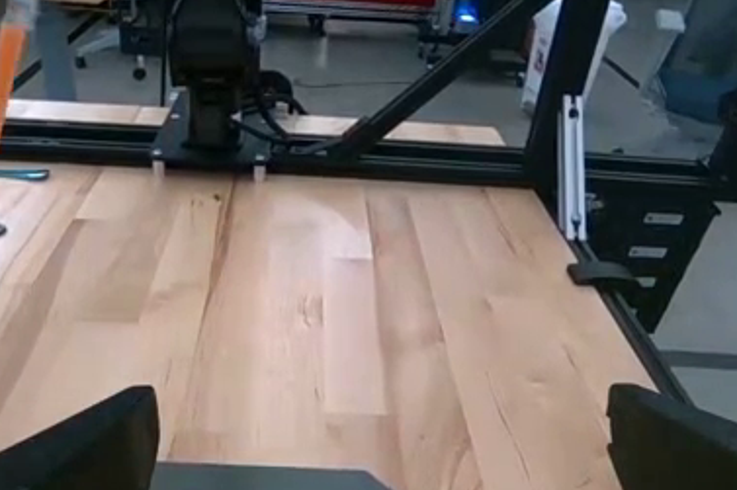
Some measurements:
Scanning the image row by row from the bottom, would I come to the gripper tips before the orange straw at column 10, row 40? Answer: Yes.
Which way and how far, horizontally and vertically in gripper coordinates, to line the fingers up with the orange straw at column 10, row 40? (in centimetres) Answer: Left: 11.4 centimetres, then up: 6.8 centimetres.
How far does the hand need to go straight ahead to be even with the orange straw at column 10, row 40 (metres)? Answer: 0.123 metres.
